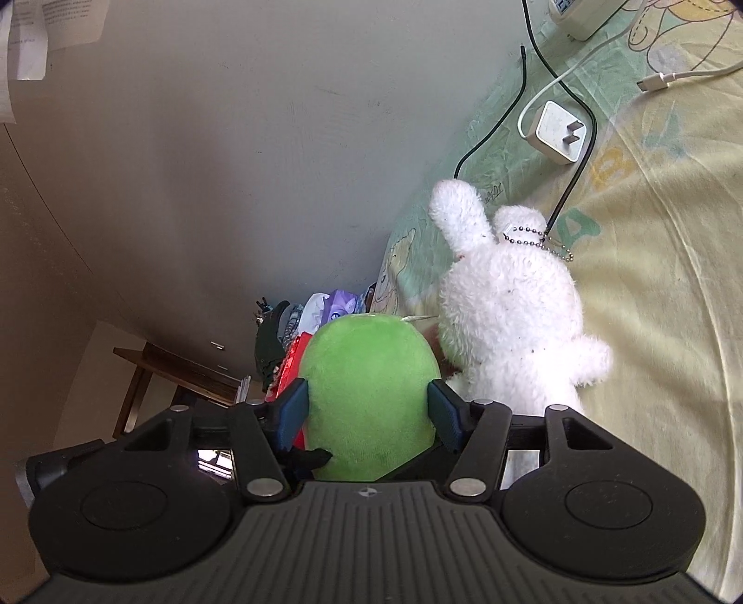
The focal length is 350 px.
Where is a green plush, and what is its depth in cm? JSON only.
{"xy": [367, 368], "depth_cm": 13.0}
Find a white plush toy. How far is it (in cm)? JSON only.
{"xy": [511, 311], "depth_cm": 13.9}
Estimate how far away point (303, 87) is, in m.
0.482
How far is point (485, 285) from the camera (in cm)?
14.8
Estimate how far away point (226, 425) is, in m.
0.083
